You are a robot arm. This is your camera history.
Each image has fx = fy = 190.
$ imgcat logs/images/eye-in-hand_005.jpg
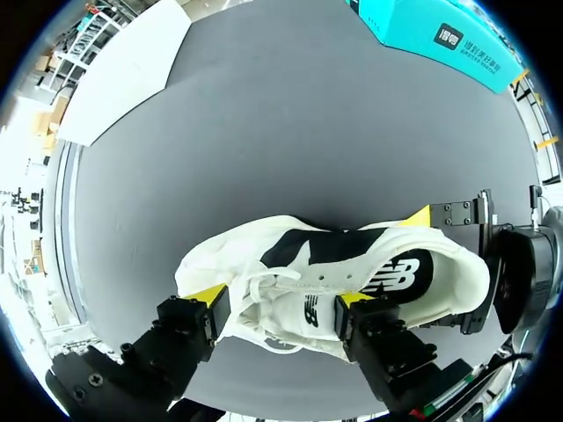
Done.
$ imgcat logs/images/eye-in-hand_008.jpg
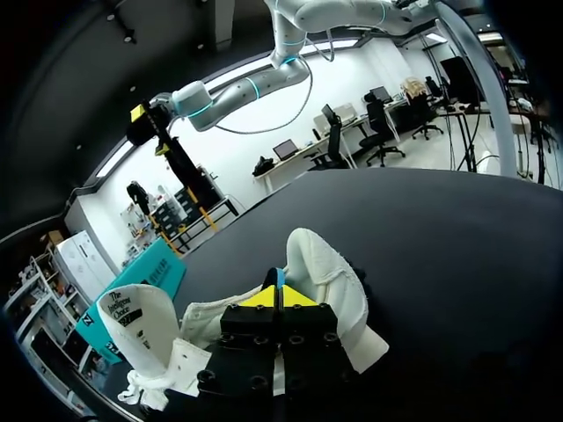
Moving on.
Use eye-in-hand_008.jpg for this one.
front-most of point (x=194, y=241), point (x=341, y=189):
point (x=341, y=189)
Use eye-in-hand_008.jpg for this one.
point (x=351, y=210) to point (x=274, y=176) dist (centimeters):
280.0
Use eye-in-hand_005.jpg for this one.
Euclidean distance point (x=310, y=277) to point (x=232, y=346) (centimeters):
19.7
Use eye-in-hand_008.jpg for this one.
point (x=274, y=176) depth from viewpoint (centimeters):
306.9
